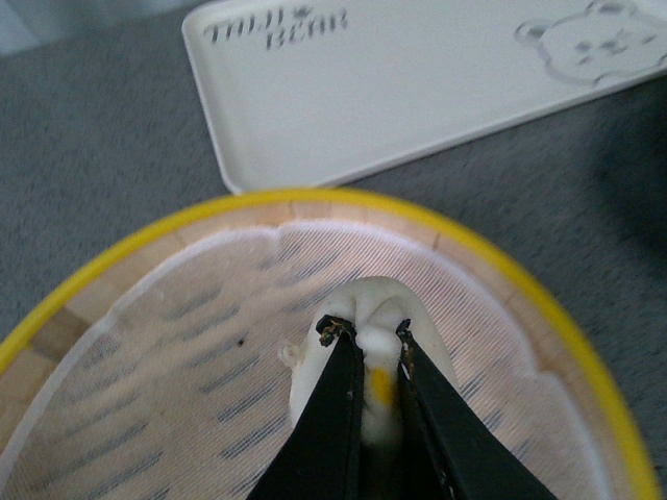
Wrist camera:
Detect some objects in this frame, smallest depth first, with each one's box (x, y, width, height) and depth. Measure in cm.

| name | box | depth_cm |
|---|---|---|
| round bamboo steamer | [0, 190, 661, 310] | 15.5 |
| white rectangular tray | [182, 0, 485, 193] | 31.8 |

